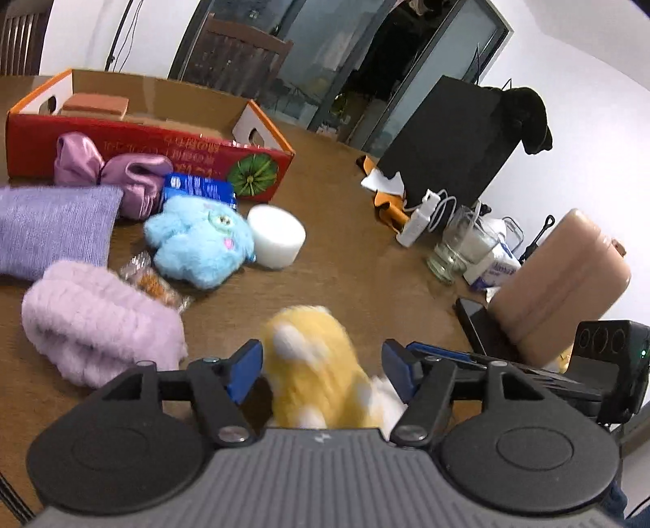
From the viewpoint of this photo, point 406,222 is 467 mm away.
The vector from the brown wooden table at 366,264 to the blurred yellow-and-white plush toy at 315,366 has a length of 247 mm.
The image puts point 93,337 at a depth of 111 mm.
The depth of the brown wooden table at 366,264 is 371 mm.
The camera is separated from point 569,342 by 324 mm.
The distance from the camera to the blurred yellow-and-white plush toy at 315,366 is 136 mm.
Weighing point 383,147 against point 326,139 for camera distance, the nearer is point 326,139.
